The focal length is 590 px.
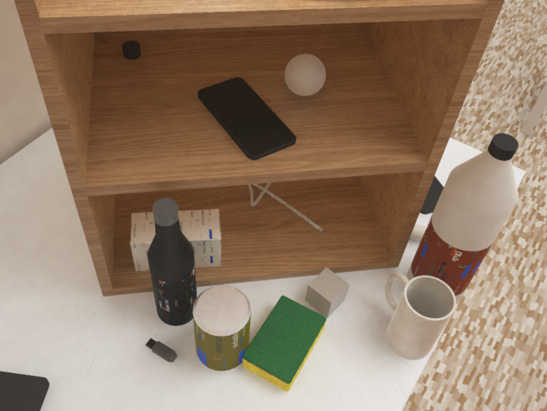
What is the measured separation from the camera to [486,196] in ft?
2.320

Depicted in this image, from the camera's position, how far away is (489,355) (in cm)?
184.5

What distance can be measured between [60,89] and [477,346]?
5.365ft

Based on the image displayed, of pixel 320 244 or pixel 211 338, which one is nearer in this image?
pixel 211 338

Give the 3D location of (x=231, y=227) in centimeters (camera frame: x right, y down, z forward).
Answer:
(-6.8, 3.6, 94.8)

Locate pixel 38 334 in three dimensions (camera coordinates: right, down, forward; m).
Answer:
(-0.330, 0.182, 0.825)

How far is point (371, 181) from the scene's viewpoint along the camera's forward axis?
98.6 cm

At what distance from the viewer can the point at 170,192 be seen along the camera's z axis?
3.240 ft

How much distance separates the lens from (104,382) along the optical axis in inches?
30.98

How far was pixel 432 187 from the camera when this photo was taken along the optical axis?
1.045 m

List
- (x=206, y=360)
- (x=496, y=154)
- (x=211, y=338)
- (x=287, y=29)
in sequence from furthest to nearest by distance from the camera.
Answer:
(x=287, y=29) → (x=206, y=360) → (x=211, y=338) → (x=496, y=154)

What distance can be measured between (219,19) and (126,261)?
46.6 centimetres

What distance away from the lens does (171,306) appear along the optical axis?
80.6 centimetres

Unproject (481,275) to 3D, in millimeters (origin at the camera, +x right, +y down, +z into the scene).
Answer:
(721, 244, 2039)

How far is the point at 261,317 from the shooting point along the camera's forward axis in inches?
34.05

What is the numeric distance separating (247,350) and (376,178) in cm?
35.4

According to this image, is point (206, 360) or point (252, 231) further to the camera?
point (252, 231)

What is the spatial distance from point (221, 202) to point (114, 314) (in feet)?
0.829

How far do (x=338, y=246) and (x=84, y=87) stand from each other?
44.9 centimetres

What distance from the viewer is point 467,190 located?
717mm

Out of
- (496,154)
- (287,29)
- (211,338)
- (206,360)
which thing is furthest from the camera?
(287,29)

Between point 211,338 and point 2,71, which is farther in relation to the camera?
point 2,71

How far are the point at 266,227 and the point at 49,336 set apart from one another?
0.361 metres
